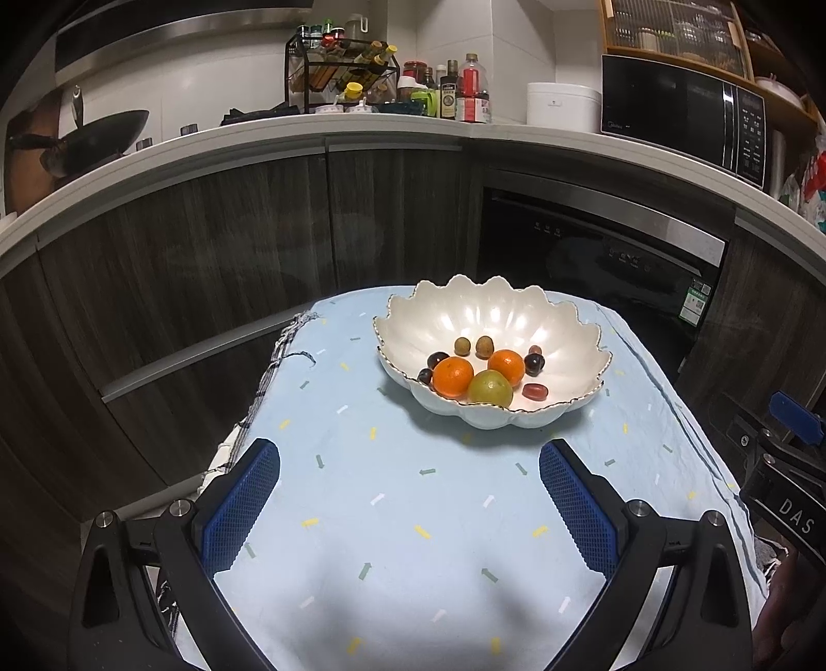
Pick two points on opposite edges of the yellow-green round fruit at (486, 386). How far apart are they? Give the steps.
Actual size ≈ 4.5 cm
Edges: (470, 384), (513, 390)
Apparent size = √((513 - 470)² + (390 - 384)²) = 43 px
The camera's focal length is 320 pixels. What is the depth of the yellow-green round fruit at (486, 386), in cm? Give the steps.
Distance = focal length · actual size / apparent size = 320 · 4.5 / 43 = 33.5 cm
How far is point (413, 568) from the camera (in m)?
0.202
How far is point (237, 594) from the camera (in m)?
0.165
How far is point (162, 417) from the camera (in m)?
0.522
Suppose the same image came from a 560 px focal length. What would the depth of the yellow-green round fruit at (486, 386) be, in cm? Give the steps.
Distance = focal length · actual size / apparent size = 560 · 4.5 / 43 = 58.6 cm
